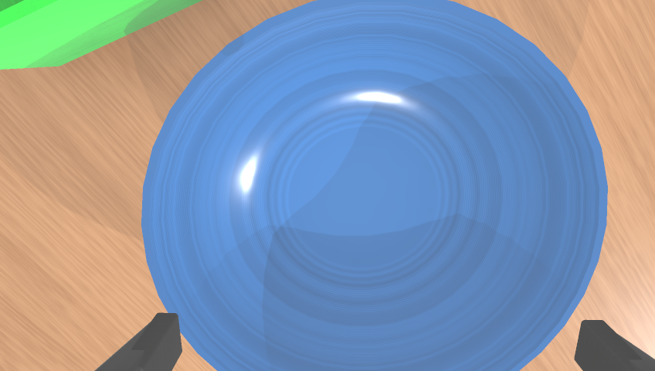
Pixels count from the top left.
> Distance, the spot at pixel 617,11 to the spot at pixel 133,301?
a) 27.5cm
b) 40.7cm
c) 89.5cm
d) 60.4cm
a) 27.5cm
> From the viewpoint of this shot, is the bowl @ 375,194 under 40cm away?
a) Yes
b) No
a) Yes
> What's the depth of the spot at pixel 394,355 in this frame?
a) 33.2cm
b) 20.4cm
b) 20.4cm
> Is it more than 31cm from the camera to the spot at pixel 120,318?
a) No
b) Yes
a) No
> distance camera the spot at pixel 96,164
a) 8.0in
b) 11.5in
a) 8.0in
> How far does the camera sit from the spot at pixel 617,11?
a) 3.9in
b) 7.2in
b) 7.2in
